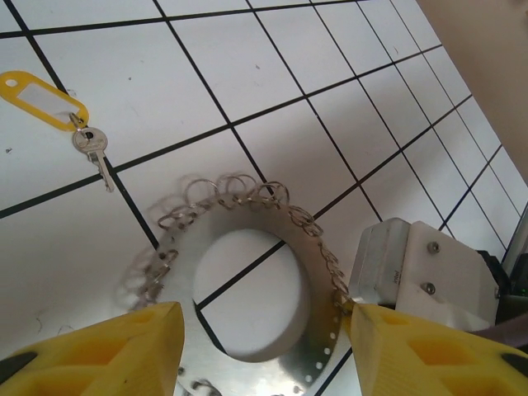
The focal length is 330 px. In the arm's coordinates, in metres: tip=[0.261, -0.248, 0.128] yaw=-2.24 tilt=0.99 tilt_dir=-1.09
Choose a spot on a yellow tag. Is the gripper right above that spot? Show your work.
Yellow tag: pixel (37, 97)
Spot straight below the gripper: (156, 329)
Offset right in the picture ≈ -0.087 m
Offset up in the picture ≈ 0.125 m
Picture right, in the arm's axes = (cos(yaw), sin(yaw)) = (cos(-2.24), sin(-2.24)) = (-0.620, -0.784)
Picture up, in the arm's axes = (-sin(yaw), cos(yaw)) = (0.784, -0.620)
Move = offset right × picture right + offset up × picture up = -0.087 × (-0.620, -0.784) + 0.125 × (0.784, -0.620) = (0.152, -0.009) m
New position = tip + move = (0.261, -0.248) + (0.152, -0.009) = (0.413, -0.257) m
Length of the move = √(0.152² + (-0.009)²) = 0.152 m
Lined up (within 0.02 m)? 0.152 ≥ 0.02, so no
